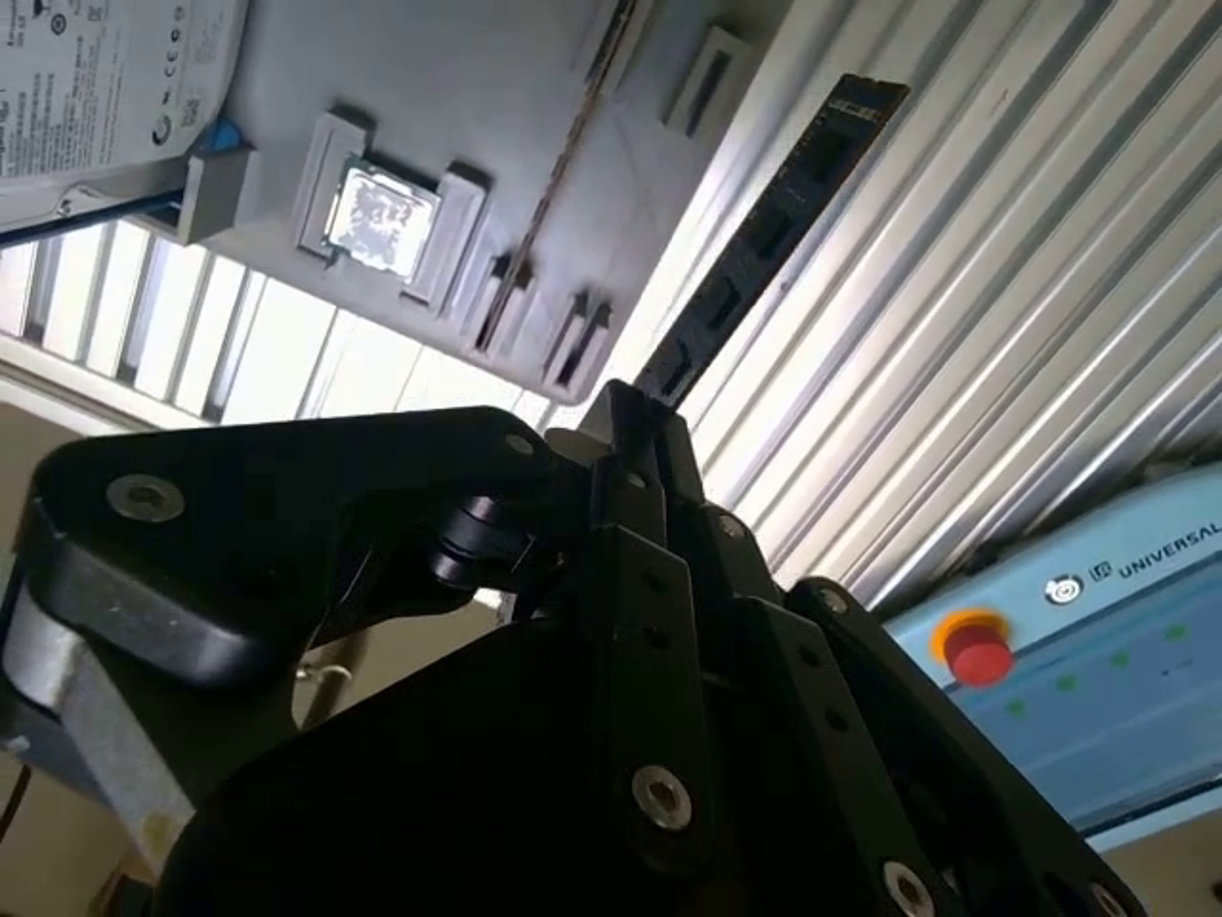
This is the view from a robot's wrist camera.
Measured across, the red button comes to 1.1 inches.
